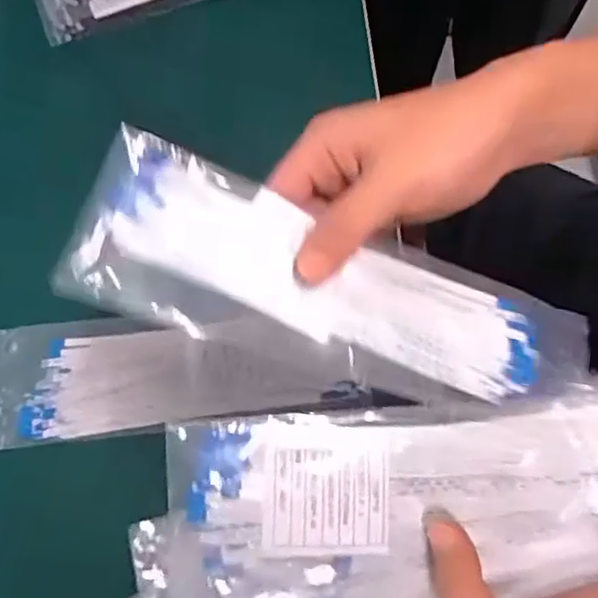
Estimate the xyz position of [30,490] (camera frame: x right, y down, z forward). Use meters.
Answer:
(-0.174, 0.125, 0.429)

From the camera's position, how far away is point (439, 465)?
297 mm

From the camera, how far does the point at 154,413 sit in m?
0.421

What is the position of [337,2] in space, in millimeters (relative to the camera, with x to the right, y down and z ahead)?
(33, -251, 551)

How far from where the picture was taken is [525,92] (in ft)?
0.993

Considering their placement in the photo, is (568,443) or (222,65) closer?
(568,443)

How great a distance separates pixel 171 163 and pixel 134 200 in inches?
1.01

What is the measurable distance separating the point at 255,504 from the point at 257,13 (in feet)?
1.396

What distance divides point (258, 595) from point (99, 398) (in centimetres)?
19.8

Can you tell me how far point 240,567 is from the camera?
0.272 m

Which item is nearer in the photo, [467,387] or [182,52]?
[467,387]

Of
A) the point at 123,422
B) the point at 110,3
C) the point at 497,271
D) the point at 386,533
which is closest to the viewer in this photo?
the point at 386,533

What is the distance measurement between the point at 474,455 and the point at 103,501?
0.257m

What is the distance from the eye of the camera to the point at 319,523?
0.281m

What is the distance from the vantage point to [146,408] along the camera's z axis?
421mm

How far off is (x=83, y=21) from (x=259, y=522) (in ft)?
1.407

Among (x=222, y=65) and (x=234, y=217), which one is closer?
(x=234, y=217)

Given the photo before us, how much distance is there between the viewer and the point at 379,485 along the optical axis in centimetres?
29.0

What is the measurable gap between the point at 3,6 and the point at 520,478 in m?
0.517

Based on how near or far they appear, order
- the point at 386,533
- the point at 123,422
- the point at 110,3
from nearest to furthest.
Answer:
the point at 386,533
the point at 123,422
the point at 110,3

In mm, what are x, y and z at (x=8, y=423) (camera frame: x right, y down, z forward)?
(-185, 80, 422)

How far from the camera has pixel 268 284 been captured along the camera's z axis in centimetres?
29.2

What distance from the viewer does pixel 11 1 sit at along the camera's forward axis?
53.3 cm
